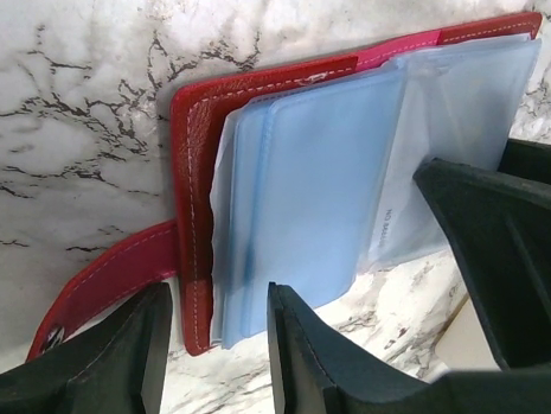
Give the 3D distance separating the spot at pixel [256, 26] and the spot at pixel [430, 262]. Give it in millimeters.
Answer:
around 191 millimeters
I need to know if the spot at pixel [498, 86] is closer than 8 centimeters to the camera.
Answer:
no
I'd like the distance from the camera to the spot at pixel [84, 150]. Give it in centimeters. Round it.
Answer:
around 11 centimeters
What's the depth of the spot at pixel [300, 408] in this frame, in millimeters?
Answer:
around 77 millimeters
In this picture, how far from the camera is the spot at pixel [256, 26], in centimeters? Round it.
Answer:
around 12 centimeters
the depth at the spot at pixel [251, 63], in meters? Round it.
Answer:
around 0.12 meters
